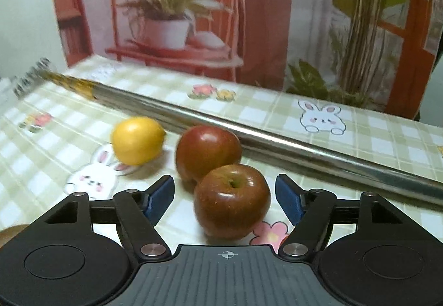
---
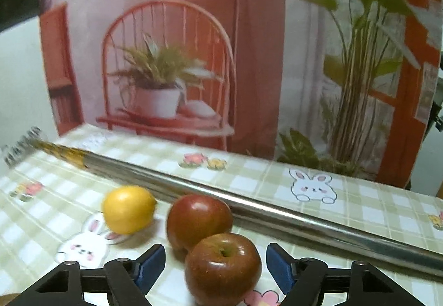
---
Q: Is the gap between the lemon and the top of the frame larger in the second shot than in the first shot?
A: Yes
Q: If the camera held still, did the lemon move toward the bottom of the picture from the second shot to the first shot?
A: No
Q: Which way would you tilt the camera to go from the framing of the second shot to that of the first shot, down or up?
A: Down
